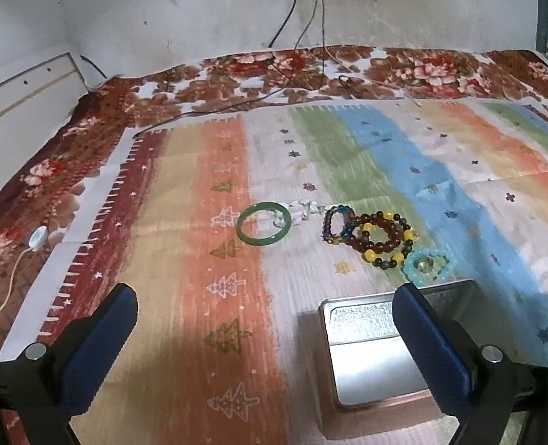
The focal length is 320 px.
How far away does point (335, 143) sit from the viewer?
605 millimetres

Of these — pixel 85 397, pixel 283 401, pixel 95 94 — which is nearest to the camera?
pixel 85 397

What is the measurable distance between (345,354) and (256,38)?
1.12m

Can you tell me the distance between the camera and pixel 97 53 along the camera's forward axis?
0.99 metres

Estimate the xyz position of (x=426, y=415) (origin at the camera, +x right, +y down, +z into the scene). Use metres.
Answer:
(0.116, 0.149, 0.187)

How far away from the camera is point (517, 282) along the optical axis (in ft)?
0.96

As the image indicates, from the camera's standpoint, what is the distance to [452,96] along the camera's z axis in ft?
2.72

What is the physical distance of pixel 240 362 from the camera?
0.26 meters

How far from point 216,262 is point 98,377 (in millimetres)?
300

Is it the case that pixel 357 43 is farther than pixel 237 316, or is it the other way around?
pixel 357 43

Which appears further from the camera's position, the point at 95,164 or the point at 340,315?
the point at 95,164

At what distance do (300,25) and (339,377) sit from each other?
114.9 cm

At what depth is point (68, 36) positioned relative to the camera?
910mm

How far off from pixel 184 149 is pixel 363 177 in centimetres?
37.0

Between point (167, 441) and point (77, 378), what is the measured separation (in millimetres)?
189

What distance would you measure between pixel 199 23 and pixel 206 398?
117.8 cm

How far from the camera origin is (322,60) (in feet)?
3.29

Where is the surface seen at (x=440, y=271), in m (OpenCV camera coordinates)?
(0.197, 0.060, 0.334)

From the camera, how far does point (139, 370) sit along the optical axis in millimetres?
251

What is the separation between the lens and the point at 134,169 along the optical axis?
1.923 ft

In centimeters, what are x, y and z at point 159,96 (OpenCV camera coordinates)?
(-36.4, -39.9, 89.7)

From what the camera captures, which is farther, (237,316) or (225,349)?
(237,316)

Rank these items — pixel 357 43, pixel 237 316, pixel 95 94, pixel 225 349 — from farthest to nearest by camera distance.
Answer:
pixel 357 43, pixel 95 94, pixel 237 316, pixel 225 349
